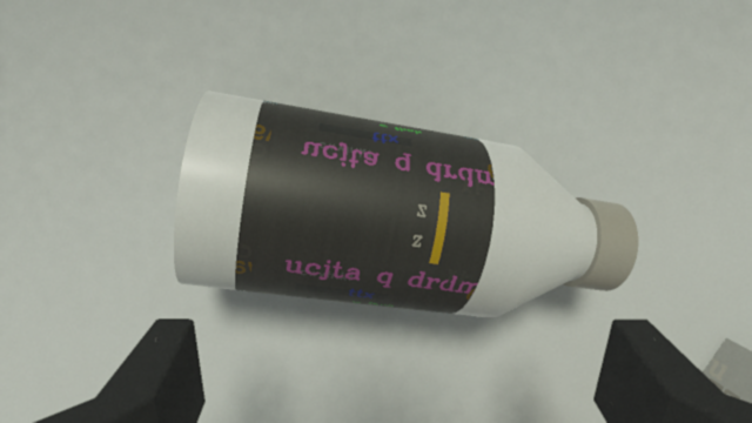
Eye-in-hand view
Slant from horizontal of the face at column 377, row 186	26°
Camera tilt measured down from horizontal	75°
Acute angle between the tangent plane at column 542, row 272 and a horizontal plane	32°
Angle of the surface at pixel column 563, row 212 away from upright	47°
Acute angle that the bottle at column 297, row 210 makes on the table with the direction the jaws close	9°
